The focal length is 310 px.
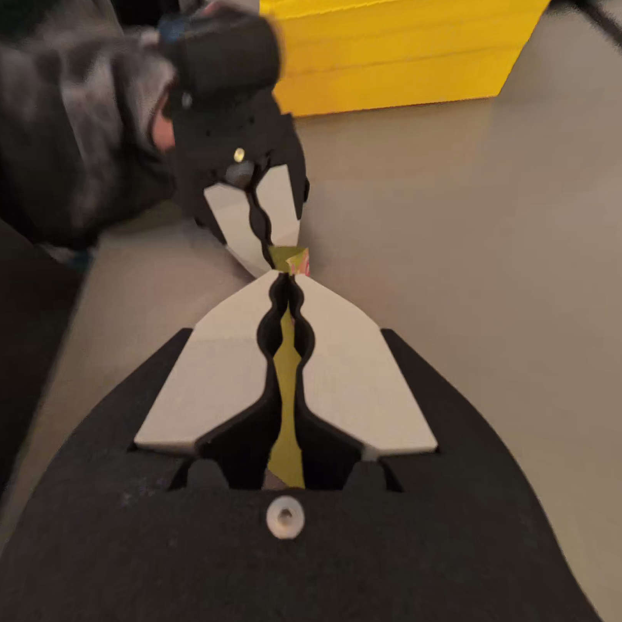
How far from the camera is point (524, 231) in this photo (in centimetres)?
27.0

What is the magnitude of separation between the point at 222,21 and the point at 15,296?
291mm

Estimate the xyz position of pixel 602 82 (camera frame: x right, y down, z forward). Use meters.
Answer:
(0.306, -0.242, 0.345)

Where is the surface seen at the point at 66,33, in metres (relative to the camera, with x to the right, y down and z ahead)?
(-0.210, -0.238, 0.245)

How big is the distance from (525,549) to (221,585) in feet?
0.156

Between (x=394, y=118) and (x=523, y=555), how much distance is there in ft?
1.312

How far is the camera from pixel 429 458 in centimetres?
6.5

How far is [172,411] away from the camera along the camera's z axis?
0.223 feet

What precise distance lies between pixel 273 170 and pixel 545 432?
9.58 inches

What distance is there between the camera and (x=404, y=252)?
27.1 cm

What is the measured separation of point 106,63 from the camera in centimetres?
22.7

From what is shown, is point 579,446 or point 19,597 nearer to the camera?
point 19,597

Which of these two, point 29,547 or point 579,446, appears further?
point 579,446

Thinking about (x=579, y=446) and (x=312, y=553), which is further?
(x=579, y=446)

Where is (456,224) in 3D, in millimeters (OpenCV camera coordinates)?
(125, -76, 279)

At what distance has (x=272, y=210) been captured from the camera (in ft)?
0.745

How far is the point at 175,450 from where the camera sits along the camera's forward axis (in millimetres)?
61

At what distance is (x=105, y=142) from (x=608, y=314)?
1.345ft

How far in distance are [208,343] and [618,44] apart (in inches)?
22.36

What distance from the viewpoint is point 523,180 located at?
0.970 feet

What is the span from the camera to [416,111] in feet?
1.164
